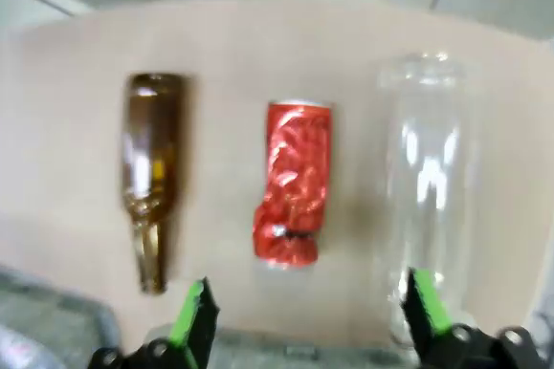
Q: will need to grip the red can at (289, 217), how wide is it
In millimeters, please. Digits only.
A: 45
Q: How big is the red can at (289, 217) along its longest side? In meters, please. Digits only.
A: 0.119
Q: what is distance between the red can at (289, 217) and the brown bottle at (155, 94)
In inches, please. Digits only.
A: 5.6
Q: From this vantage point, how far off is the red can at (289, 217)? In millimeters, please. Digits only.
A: 255
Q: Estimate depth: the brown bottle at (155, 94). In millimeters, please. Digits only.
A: 250
